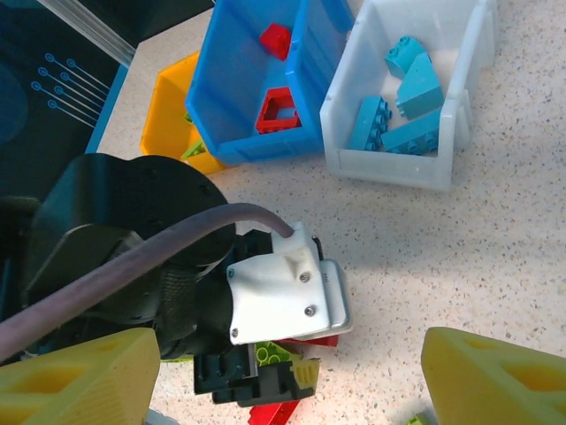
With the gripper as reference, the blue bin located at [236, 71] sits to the left.
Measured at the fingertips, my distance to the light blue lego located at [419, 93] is 12.2in.
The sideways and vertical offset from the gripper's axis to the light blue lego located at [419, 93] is 5.0in right and 1.2in up.
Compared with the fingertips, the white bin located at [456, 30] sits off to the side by 6.6in right.
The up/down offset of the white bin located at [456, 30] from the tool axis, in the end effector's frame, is 3.4in up.
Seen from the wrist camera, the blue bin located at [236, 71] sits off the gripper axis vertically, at 1.6in up.
